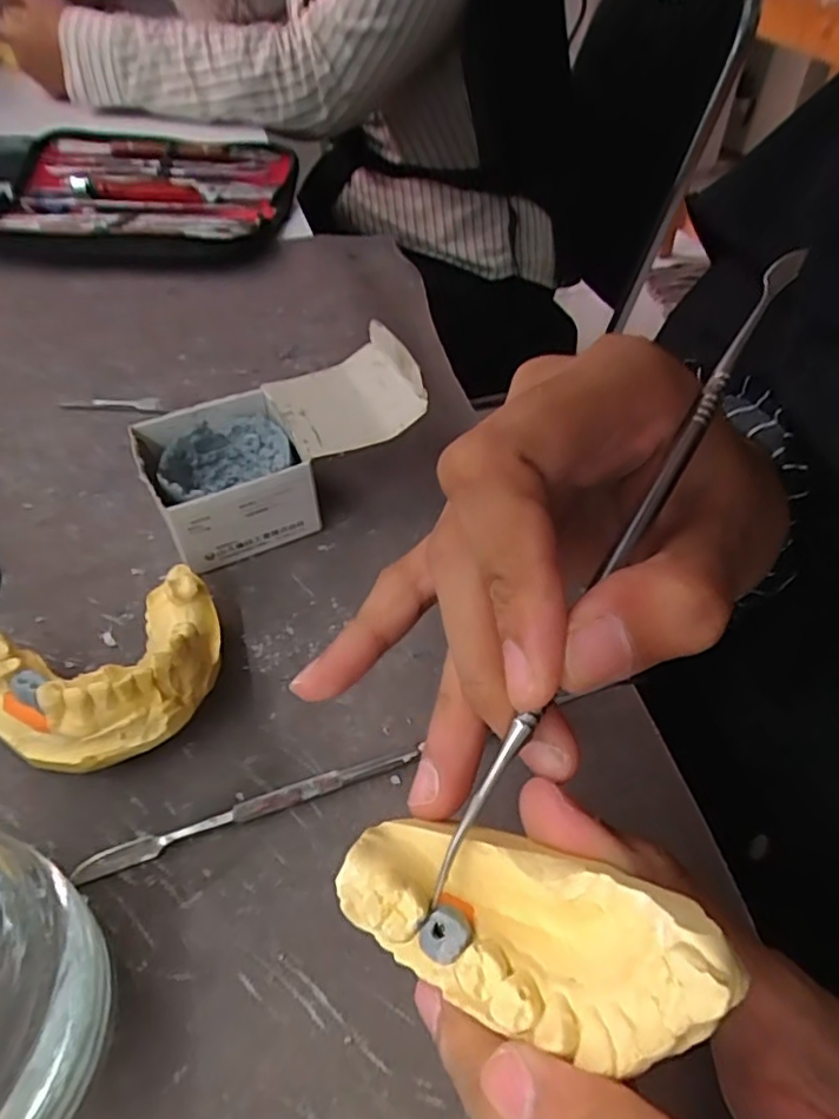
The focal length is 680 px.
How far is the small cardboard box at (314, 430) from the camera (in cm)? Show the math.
Edge pixels: (157, 508), (426, 390)
Physical size ~ 11.6 cm
Size in pixels = sqrt((426 - 157)**2 + (508 - 390)**2) = 294 px
Depth = focal length * physical size / size in pixels = 680 * 11.6 / 294 = 26.8 cm
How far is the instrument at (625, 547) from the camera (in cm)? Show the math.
Edge pixels: (795, 249), (437, 879)
Physical size ~ 14.3 cm
Size in pixels = sqrt((795 - 437)**2 + (879 - 249)**2) = 725 px
Depth = focal length * physical size / size in pixels = 680 * 14.3 / 725 = 13.4 cm
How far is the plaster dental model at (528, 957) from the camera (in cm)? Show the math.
Edge pixels: (341, 864), (725, 1017)
Physical size ~ 6.7 cm
Size in pixels = sqrt((725 - 341)**2 + (1017 - 864)**2) = 413 px
Depth = focal length * physical size / size in pixels = 680 * 6.7 / 413 = 11.0 cm
